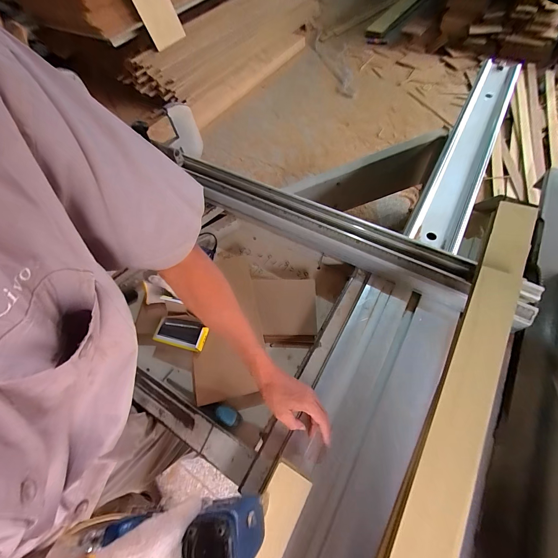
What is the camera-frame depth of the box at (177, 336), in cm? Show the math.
Opposite edges: (157, 326), (206, 339)
Actual span parallel to the image plane ≈ 12.2 cm
Span in the image = sqrt((206 - 157)^2 + (339 - 326)^2) = 51 px
Focal length ≈ 270 px
Distance = focal length * actual span / span in the image = 270 * 12.2 / 51 = 64.6 cm
